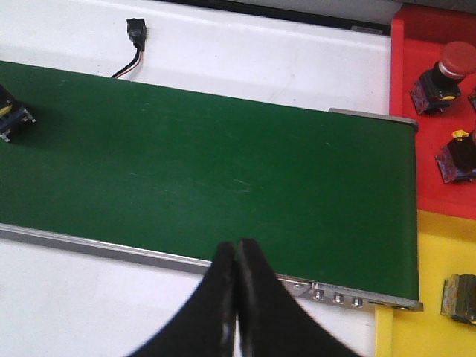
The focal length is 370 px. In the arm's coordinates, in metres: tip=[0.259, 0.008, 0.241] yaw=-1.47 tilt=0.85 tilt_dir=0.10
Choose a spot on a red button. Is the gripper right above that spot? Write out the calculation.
Red button: pixel (458, 55)
Spot straight below the gripper: (245, 323)
Offset right in the picture: about 0.203 m
Offset up in the picture: about 0.226 m
Picture right, in the arm's axes = (cos(yaw), sin(yaw)) = (cos(-1.47), sin(-1.47)) = (0.101, -0.995)
Picture up, in the arm's axes = (-sin(yaw), cos(yaw)) = (0.995, 0.101)
Move = offset right * picture right + offset up * picture up = 0.203 * (0.101, -0.995) + 0.226 * (0.995, 0.101) = (0.245, -0.179) m
Target = tip + move = (0.259, 0.008) + (0.245, -0.179) = (0.504, -0.171) m
Distance to move = sqrt(0.245^2 + (-0.179)^2) = 0.303 m
Lined up (within 0.02 m)? 0.303 >= 0.02, so no
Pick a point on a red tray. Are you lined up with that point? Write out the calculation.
Red tray: pixel (422, 29)
Spot straight below the gripper: (245, 323)
Offset right in the picture: about 0.215 m
Offset up in the picture: about 0.322 m
Picture right, in the arm's axes = (cos(yaw), sin(yaw)) = (cos(-1.47), sin(-1.47)) = (0.101, -0.995)
Picture up, in the arm's axes = (-sin(yaw), cos(yaw)) = (0.995, 0.101)
Move = offset right * picture right + offset up * picture up = 0.215 * (0.101, -0.995) + 0.322 * (0.995, 0.101) = (0.342, -0.181) m
Target = tip + move = (0.259, 0.008) + (0.342, -0.181) = (0.601, -0.173) m
Distance to move = sqrt(0.342^2 + (-0.181)^2) = 0.387 m
Lined up (within 0.02 m)? 0.387 >= 0.02, so no
